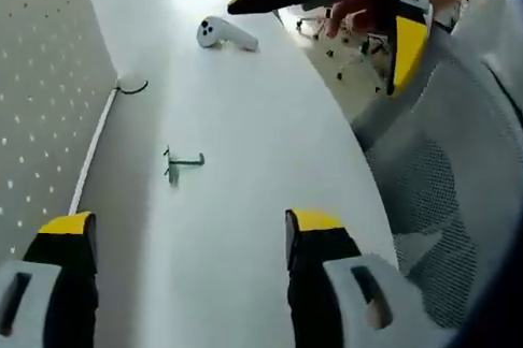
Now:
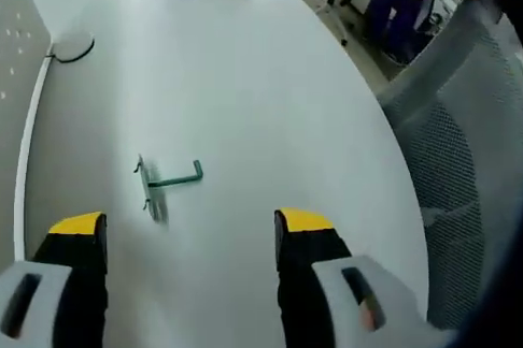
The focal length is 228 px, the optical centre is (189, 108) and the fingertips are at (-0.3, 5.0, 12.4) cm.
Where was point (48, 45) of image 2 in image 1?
[115, 80]
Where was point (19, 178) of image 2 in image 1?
[83, 172]
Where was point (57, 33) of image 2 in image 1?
[122, 72]
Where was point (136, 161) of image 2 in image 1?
[164, 151]
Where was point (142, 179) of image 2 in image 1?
[167, 158]
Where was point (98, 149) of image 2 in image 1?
[143, 150]
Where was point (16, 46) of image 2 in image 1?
[87, 71]
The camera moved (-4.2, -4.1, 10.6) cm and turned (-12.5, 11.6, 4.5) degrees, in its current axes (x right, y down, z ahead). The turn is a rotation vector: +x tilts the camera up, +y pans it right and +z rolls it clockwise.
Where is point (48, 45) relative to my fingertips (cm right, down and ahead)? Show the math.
Match in image 1: (115, 80)
Lens distortion: too large to triangulate
Estimated depth ≈ 22.8 cm
Right of the camera ≈ -16.8 cm
Down from the camera ≈ -7.5 cm
Offset = (right, down, depth) - fingertips = (-16.8, -7.5, 22.8) - (-0.3, 5.0, 12.4) = (-16.5, -12.5, 10.4) cm
Between the fingers? no
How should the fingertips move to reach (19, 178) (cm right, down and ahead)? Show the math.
Match in image 1: (83, 172)
Lens distortion: too large to triangulate
Estimated depth ≈ 14.4 cm
Right of the camera ≈ -14.1 cm
Down from the camera ≈ 5.8 cm
Offset = (right, down, depth) - fingertips = (-14.1, 5.8, 14.4) - (-0.3, 5.0, 12.4) = (-13.8, 0.8, 2.0) cm
Between the fingers? no
